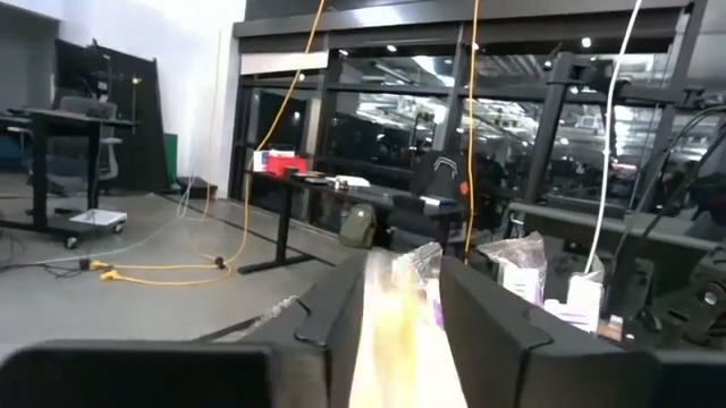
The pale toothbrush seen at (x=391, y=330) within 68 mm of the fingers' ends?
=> yes
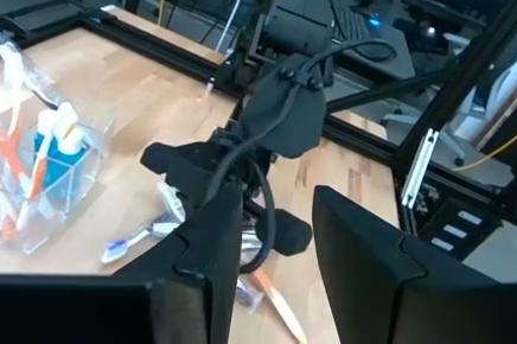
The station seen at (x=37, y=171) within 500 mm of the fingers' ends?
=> yes
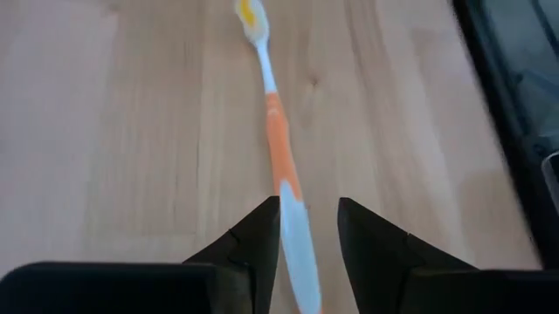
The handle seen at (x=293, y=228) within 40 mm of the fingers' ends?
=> yes
